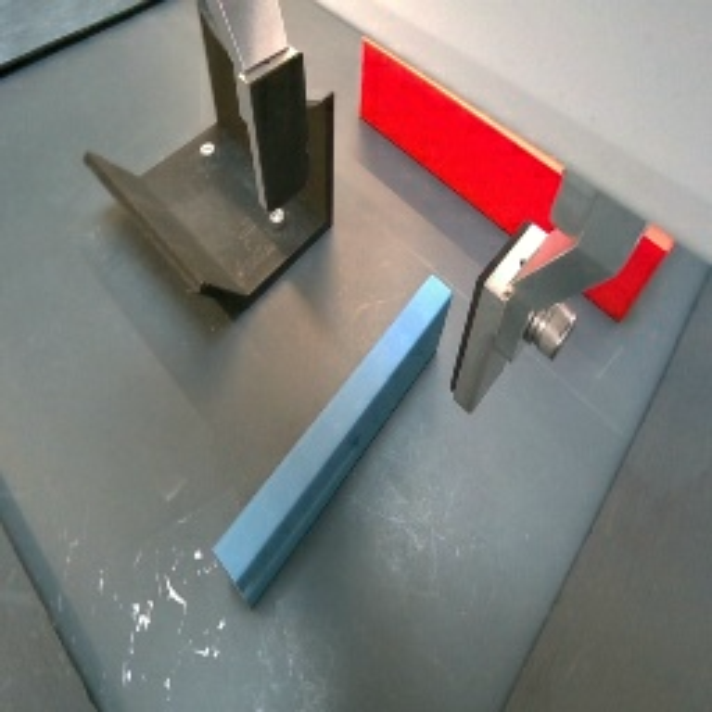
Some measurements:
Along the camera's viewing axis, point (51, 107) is thirty-five centimetres out.
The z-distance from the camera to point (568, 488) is twenty-three centimetres.
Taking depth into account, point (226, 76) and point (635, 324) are thirty centimetres apart.
